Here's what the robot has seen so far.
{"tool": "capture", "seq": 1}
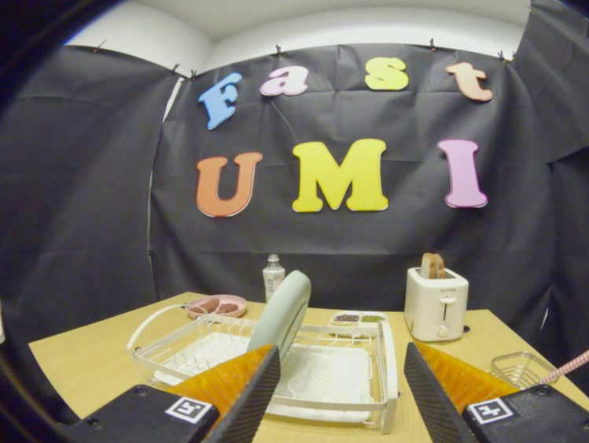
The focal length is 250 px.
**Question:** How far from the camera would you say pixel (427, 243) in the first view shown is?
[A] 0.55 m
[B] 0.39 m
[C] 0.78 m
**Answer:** [C] 0.78 m

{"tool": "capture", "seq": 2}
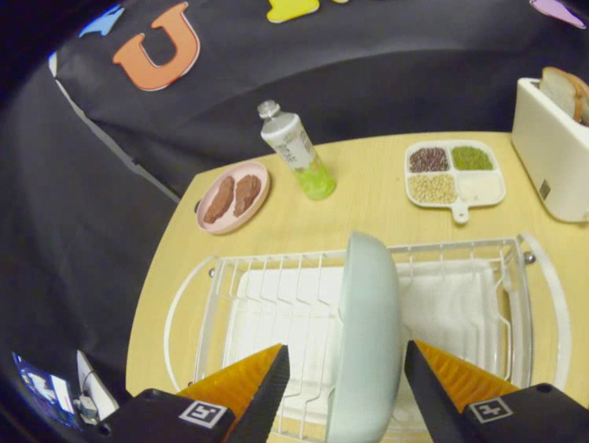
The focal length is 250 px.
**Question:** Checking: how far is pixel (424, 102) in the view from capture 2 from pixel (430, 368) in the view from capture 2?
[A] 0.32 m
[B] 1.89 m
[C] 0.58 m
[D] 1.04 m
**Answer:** [C] 0.58 m

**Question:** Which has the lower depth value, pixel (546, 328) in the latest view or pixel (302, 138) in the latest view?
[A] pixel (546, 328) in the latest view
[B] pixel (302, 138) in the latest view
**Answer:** [A] pixel (546, 328) in the latest view

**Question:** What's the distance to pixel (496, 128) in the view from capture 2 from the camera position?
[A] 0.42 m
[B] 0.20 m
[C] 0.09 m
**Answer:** [A] 0.42 m

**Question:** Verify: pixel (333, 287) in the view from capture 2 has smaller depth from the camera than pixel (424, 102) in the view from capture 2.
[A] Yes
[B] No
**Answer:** [A] Yes

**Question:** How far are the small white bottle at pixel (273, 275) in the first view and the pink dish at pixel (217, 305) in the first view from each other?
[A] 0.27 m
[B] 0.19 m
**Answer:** [A] 0.27 m

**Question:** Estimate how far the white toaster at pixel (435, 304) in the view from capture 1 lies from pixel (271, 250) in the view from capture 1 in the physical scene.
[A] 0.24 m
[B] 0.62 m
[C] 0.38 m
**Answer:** [B] 0.62 m

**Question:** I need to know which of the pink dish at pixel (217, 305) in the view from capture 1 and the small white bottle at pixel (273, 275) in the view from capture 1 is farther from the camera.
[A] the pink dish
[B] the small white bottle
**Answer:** [A] the pink dish

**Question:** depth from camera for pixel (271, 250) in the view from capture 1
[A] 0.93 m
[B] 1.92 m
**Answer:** [A] 0.93 m

